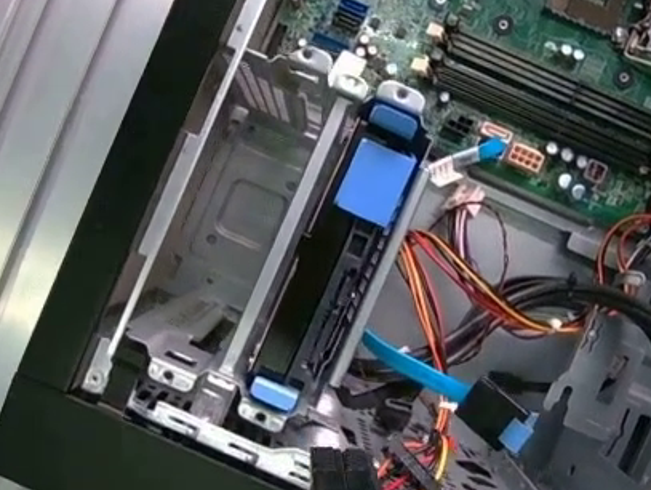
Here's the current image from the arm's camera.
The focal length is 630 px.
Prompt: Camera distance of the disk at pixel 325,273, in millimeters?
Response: I'd estimate 234 millimeters.

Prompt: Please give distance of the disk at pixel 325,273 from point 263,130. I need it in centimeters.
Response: Straight line: 17.5 centimeters.

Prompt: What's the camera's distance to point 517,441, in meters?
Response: Roughly 0.178 meters.

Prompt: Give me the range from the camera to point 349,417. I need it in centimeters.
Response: It's 30.8 centimeters away.

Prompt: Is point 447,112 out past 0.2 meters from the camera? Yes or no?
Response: Yes.

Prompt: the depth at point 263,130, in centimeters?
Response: Roughly 38.4 centimeters from the viewpoint.

